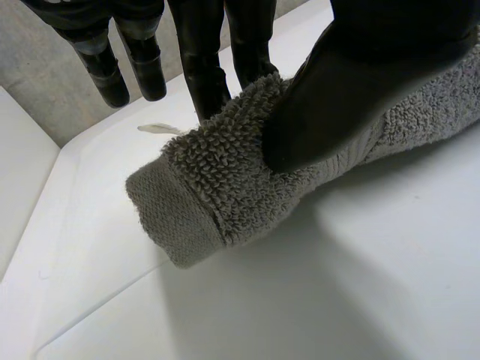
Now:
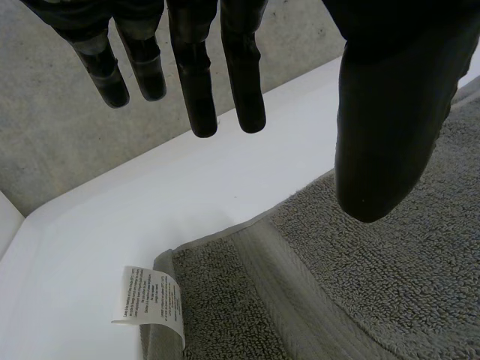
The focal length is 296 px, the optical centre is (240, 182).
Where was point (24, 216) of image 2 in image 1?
[60, 147]
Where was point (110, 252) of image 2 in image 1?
[142, 160]
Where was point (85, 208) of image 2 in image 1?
[114, 133]
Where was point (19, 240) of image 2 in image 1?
[60, 164]
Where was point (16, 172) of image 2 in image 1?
[47, 105]
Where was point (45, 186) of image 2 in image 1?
[75, 119]
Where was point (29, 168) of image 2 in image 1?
[58, 101]
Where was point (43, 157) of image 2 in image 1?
[69, 89]
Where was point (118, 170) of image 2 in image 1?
[141, 100]
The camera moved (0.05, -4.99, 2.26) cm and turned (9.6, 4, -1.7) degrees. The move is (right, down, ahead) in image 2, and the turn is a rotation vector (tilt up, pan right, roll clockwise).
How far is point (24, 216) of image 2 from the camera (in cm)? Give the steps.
Same point in image 1: (60, 147)
Lens distortion: small
Without the rotation = (60, 147) rotated by (-9.6, -4, 1.7) degrees = (32, 190)
Parallax in y = 190 − 216 = -26 px
Pixels from centre = 190 − 182 = 8 px
Depth = (focal length × move down − pixels from centre × move ahead) / parallax = (296 × (-4.99) − 8 × 2.26) / (-26) = (-1477.04 − 18.08) / (-26) = -1495.12 / (-26) = 57.5 cm
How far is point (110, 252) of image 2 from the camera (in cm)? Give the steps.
Same point in image 1: (142, 160)
Lens distortion: small
Without the rotation = (142, 160) rotated by (-9.6, -4, 1.7) degrees = (118, 207)
Parallax in y = 207 − 252 = -45 px
Pixels from centre = 207 − 182 = 25 px
Depth = (focal length × move down − pixels from centre × move ahead) / parallax = (296 × (-4.99) − 25 × 2.26) / (-45) = (-1477.04 − 56.5) / (-45) = -1533.54 / (-45) = 34.1 cm
